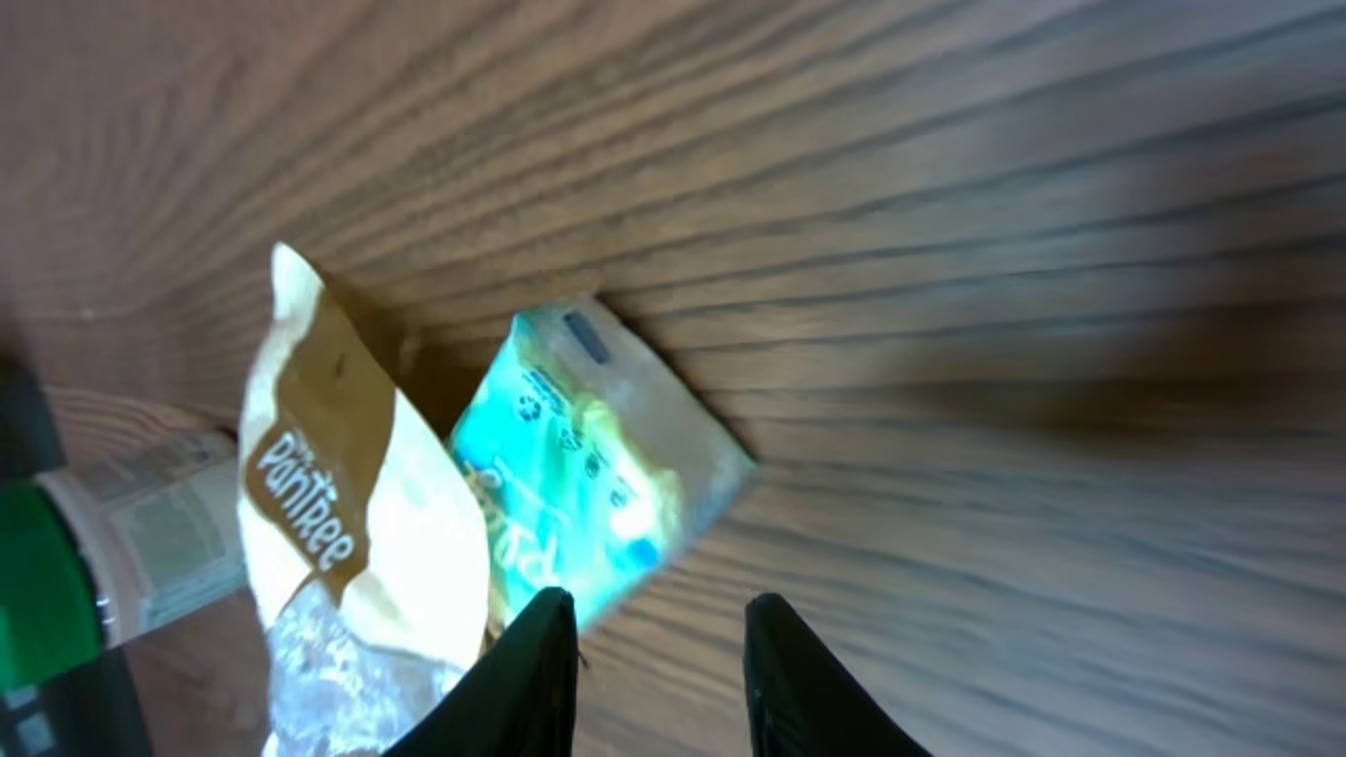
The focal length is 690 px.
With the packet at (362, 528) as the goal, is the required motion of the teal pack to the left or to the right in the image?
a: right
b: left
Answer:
b
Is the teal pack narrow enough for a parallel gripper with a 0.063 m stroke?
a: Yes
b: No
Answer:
a
